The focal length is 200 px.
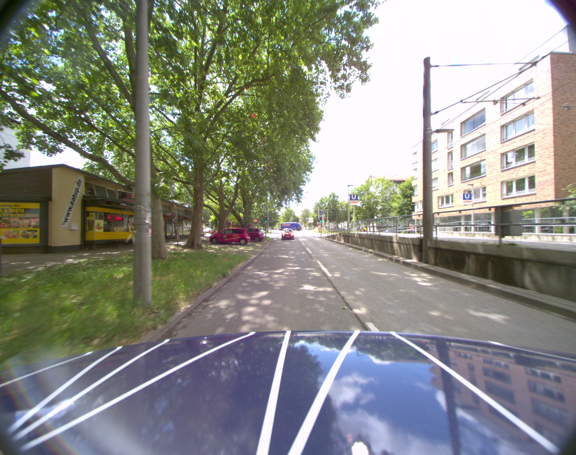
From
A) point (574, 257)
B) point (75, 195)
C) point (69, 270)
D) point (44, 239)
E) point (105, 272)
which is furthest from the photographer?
point (75, 195)

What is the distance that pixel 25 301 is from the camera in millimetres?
3660

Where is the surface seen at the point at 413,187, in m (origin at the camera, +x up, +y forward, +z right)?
(7.63, 36.98, 22.75)

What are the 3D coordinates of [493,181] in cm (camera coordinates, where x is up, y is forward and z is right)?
(497, 2084, 2105)

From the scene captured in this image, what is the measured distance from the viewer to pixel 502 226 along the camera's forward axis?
460 centimetres

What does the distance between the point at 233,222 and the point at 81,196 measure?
134 ft

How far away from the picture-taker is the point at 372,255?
1061 centimetres

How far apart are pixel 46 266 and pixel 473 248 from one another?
13.8 metres

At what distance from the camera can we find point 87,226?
441 inches

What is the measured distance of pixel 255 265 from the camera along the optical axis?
30.2ft

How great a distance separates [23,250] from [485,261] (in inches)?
693

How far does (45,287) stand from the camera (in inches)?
177

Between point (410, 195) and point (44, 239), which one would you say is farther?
point (410, 195)

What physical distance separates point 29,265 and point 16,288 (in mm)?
5160

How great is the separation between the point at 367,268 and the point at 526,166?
859 inches

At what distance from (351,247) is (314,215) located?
63.1 m

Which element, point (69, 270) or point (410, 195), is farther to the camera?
point (410, 195)

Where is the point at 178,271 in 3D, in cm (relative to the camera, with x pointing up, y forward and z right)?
(-134, 646, -354)

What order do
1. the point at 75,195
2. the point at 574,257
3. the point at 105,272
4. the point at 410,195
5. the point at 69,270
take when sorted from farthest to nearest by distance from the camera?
1. the point at 410,195
2. the point at 75,195
3. the point at 69,270
4. the point at 105,272
5. the point at 574,257

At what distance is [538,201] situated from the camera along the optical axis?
55.9ft

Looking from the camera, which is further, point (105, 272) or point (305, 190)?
point (305, 190)

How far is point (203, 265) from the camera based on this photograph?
296 inches

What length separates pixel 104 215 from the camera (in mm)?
12330
